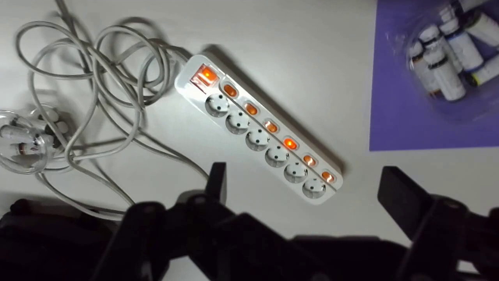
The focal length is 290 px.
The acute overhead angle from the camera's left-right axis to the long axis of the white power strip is 40°.
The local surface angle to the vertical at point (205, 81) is 89°.
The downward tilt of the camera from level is 65°.
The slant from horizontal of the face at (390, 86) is 1°.
